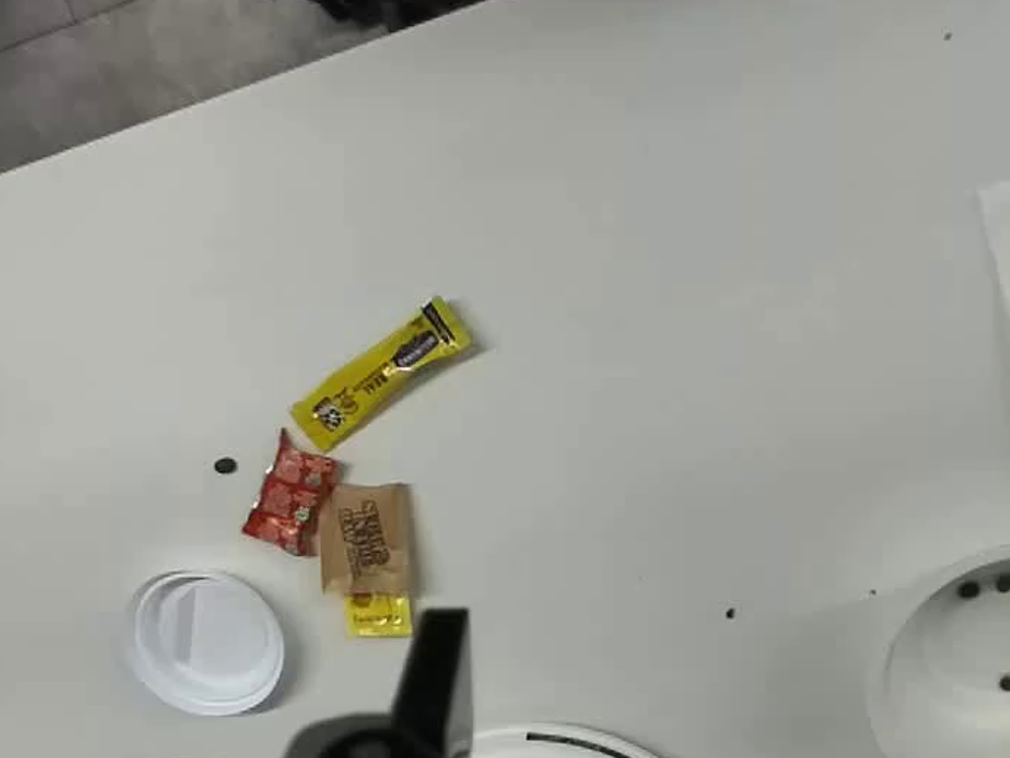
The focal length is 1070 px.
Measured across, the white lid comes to 9.1 centimetres.
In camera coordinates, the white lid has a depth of 62.2 centimetres.
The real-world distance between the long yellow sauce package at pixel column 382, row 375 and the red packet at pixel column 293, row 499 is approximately 8.8 centimetres.
